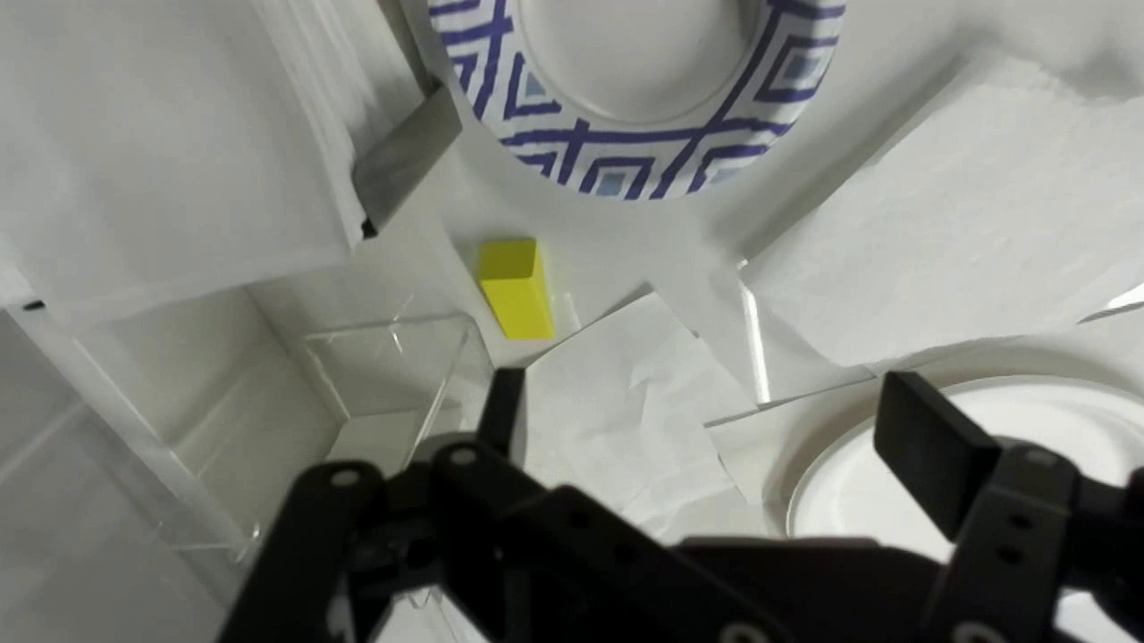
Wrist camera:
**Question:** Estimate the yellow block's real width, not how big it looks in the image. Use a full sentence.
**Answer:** The breadth of the yellow block is about 32 mm.

